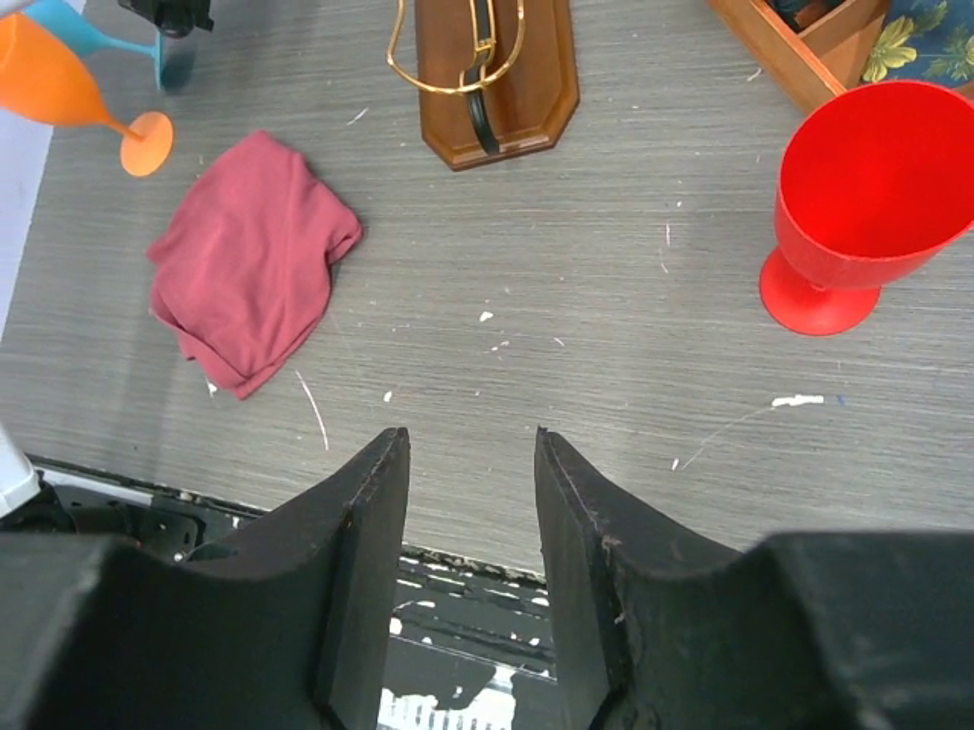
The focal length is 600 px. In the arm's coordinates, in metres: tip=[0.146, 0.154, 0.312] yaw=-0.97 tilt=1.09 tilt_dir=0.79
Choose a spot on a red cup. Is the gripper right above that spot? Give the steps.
Red cup: pixel (877, 168)
Spot straight below the gripper: (615, 469)
Gap right in the picture ≈ 0.154 m
Gap up in the picture ≈ 0.152 m
Picture right, in the arm's axes = (cos(yaw), sin(yaw)) = (cos(-0.97), sin(-0.97)) = (0.565, -0.825)
Picture up, in the arm's axes = (-sin(yaw), cos(yaw)) = (0.825, 0.565)
Move = gap right * picture right + gap up * picture up = 0.154 * (0.565, -0.825) + 0.152 * (0.825, 0.565) = (0.212, -0.041) m
Target = tip + move = (0.146, 0.154) + (0.212, -0.041) = (0.358, 0.113) m
Length of the move = sqrt(0.212^2 + (-0.041)^2) = 0.216 m
Lined up (within 0.02 m)? 0.216 >= 0.02, so no
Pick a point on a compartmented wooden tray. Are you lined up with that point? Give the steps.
Compartmented wooden tray: pixel (816, 61)
Spot straight below the gripper: (615, 469)
Gap right in the picture ≈ 0.146 m
Gap up in the picture ≈ 0.261 m
Picture right, in the arm's axes = (cos(yaw), sin(yaw)) = (cos(-0.97), sin(-0.97)) = (0.565, -0.825)
Picture up, in the arm's axes = (-sin(yaw), cos(yaw)) = (0.825, 0.565)
Move = gap right * picture right + gap up * picture up = 0.146 * (0.565, -0.825) + 0.261 * (0.825, 0.565) = (0.298, 0.027) m
Target = tip + move = (0.146, 0.154) + (0.298, 0.027) = (0.444, 0.181) m
Length of the move = sqrt(0.298^2 + 0.027^2) = 0.299 m
Lined up (within 0.02 m)? 0.299 >= 0.02, so no
